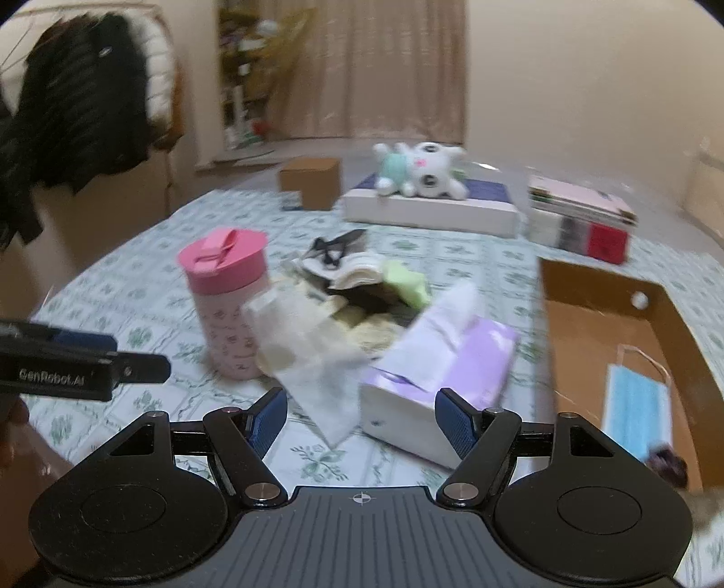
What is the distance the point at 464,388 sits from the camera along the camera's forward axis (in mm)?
230

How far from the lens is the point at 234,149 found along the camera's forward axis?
182.7cm

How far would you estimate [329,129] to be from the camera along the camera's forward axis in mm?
2102

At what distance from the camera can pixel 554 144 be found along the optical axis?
1.175 meters

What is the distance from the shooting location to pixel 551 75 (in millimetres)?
1002

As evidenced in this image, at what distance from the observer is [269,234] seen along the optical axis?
0.656m

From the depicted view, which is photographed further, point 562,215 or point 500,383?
point 562,215

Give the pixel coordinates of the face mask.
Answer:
(637, 407)

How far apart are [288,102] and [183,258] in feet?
7.525

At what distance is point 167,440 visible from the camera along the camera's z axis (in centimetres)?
6.9

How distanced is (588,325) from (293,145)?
2.003 m

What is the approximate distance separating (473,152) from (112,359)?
1519 mm

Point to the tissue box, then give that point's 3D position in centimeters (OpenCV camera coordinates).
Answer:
(447, 367), at (6.5, 4.1, 24.6)

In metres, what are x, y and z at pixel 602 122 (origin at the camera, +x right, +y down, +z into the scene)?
(1.064, -0.838, 1.034)

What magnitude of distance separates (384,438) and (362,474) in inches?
1.38

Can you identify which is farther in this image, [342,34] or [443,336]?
[342,34]

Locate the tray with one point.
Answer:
(655, 303)

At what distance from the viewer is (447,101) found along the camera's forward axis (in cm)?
174.5

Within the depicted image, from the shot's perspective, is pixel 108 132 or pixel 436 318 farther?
pixel 108 132

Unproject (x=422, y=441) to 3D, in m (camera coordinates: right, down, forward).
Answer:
(0.046, 0.097, 0.239)
